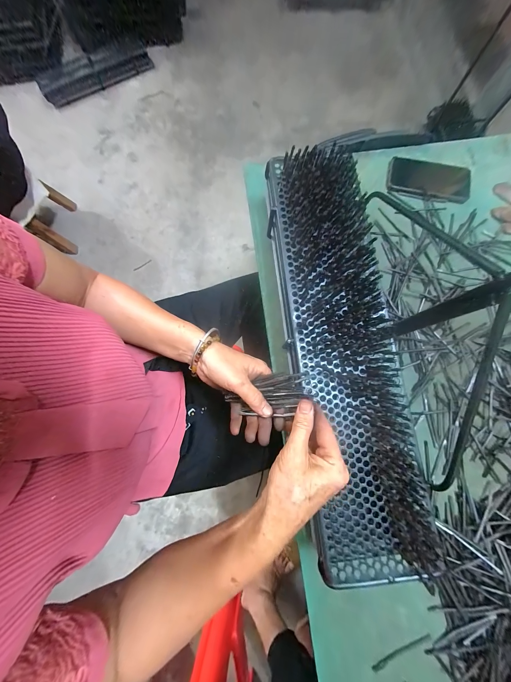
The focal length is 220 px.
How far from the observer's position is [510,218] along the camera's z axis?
44.5 centimetres

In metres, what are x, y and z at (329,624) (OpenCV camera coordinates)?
(0.111, 0.427, 0.333)

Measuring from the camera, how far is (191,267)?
1095 millimetres

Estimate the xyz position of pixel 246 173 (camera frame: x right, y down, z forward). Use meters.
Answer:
(-0.019, -0.345, 0.455)

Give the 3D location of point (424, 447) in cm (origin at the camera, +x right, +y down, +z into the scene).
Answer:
(28.4, 18.0, 37.2)

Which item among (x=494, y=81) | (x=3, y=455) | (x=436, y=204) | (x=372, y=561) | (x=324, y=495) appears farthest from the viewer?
(x=494, y=81)

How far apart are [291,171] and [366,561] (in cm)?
54.7

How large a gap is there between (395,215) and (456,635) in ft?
2.28

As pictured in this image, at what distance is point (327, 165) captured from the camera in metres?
0.34

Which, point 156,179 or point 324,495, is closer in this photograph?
point 324,495

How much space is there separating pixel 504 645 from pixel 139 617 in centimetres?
49.7

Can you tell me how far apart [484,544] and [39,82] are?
271.9cm

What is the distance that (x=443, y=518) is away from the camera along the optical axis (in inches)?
13.78

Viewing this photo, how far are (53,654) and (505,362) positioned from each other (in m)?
0.67

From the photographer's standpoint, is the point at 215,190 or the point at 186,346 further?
the point at 215,190

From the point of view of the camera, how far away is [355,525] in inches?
10.79

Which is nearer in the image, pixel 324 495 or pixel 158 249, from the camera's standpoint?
pixel 324 495

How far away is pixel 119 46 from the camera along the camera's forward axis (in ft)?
4.42

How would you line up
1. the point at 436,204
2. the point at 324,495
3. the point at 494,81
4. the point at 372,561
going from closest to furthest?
the point at 324,495 < the point at 372,561 < the point at 436,204 < the point at 494,81

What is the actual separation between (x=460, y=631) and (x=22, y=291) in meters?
0.70

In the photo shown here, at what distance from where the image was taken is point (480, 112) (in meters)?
0.97

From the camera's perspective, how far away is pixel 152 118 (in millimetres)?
1264

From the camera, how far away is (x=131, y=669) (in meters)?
0.20
